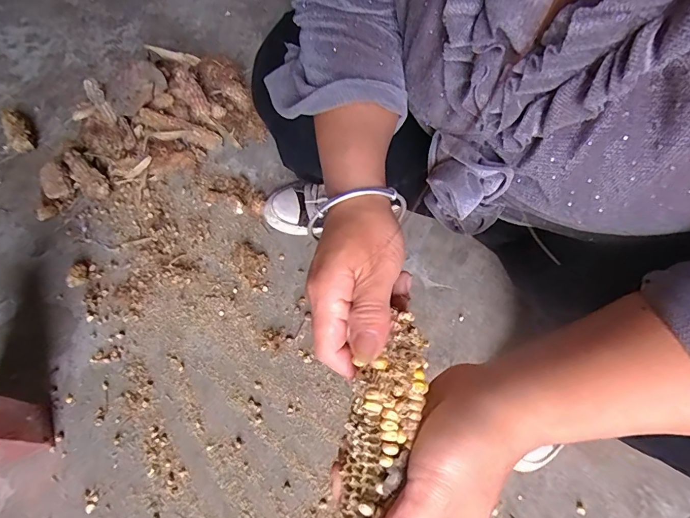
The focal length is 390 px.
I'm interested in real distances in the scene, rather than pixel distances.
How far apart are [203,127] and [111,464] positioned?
539 mm

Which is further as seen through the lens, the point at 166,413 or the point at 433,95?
the point at 166,413

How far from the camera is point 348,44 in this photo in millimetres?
261

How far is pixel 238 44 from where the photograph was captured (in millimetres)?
871

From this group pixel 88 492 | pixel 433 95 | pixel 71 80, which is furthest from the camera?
pixel 71 80

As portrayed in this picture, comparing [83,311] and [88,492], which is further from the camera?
[83,311]

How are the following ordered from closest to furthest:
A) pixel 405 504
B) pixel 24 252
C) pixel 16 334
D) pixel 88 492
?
pixel 405 504 < pixel 88 492 < pixel 16 334 < pixel 24 252

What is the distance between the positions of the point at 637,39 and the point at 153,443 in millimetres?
546

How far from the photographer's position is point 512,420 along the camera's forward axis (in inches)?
7.57

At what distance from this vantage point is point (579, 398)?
0.635ft

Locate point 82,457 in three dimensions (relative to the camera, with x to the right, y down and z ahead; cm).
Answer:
(-31.3, 23.6, 43.7)

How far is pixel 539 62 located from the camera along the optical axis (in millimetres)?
191

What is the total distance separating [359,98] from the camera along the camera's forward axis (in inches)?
10.14

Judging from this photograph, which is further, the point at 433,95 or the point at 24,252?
the point at 24,252

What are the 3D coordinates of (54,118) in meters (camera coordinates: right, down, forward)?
(-0.563, -0.272, 0.705)

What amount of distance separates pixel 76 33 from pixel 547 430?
3.824ft

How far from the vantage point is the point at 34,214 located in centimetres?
58.0

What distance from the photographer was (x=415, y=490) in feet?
0.598

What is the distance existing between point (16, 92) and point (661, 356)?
102.9 centimetres

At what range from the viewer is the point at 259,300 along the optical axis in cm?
56.3

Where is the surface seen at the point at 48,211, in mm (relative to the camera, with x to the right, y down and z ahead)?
(-471, -76, 578)

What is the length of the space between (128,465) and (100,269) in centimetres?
27.8

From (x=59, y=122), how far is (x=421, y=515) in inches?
34.36
